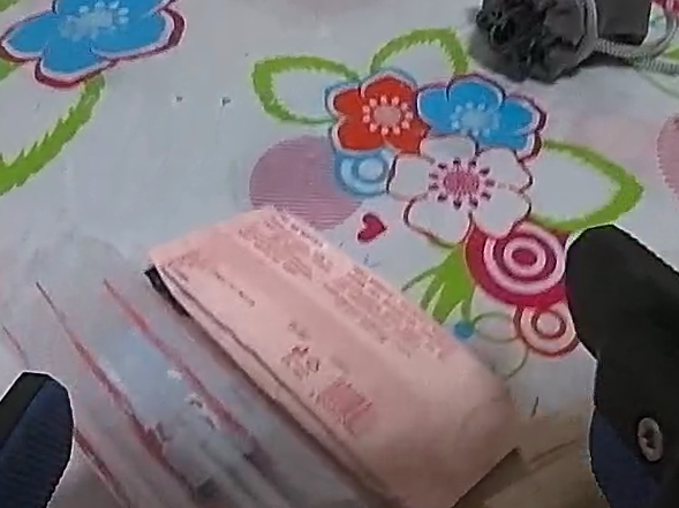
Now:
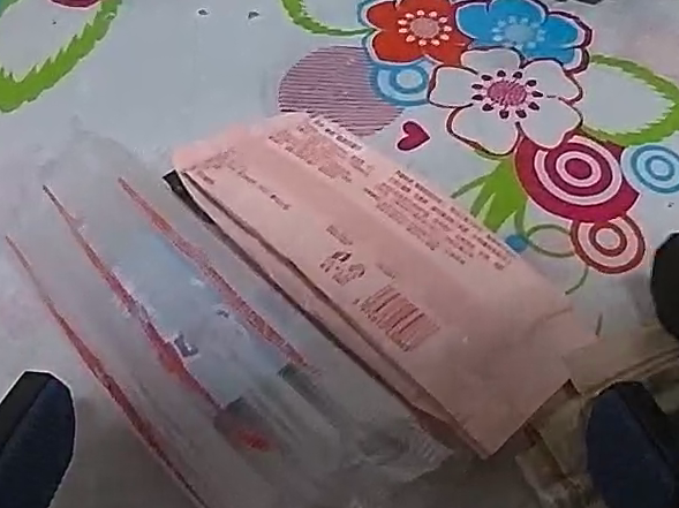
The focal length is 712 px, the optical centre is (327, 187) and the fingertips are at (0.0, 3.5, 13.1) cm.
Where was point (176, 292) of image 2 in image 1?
[154, 384]
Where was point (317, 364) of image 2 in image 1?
[275, 452]
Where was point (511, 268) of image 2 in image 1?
[453, 359]
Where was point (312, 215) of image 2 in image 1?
[276, 312]
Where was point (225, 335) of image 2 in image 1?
[196, 424]
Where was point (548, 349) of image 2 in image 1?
[484, 434]
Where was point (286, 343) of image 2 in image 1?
[249, 433]
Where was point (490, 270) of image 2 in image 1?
[433, 361]
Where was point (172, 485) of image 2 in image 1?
out of view
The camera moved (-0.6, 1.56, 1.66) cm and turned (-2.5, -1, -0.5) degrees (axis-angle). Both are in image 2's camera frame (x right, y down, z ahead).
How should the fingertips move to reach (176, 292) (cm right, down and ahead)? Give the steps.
Same point in image 1: (154, 384)
Lens distortion: too large to triangulate
Depth: about 12.3 cm
Right of the camera = (x - centre x) * depth / focal length = (176 - 327) * 12.3 / 712 = -2.6 cm
Down from the camera = (y - centre y) * depth / focal length = (292 - 187) * 12.3 / 712 = 1.8 cm
From the fingertips = (right, down, depth) - fingertips = (-2.6, 1.8, 12.3) - (0.0, 3.5, 13.1) = (-2.6, -1.7, -0.8) cm
Between the fingers? maybe
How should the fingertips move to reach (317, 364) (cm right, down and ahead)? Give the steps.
Same point in image 1: (275, 452)
Lens distortion: too large to triangulate
Depth: about 11.4 cm
Right of the camera = (x - centre x) * depth / focal length = (317 - 327) * 11.4 / 712 = -0.2 cm
Down from the camera = (y - centre y) * depth / focal length = (364 - 187) * 11.4 / 712 = 2.8 cm
From the fingertips = (right, down, depth) - fingertips = (-0.2, 2.8, 11.4) - (0.0, 3.5, 13.1) = (-0.2, -0.7, -1.7) cm
Between the fingers? yes
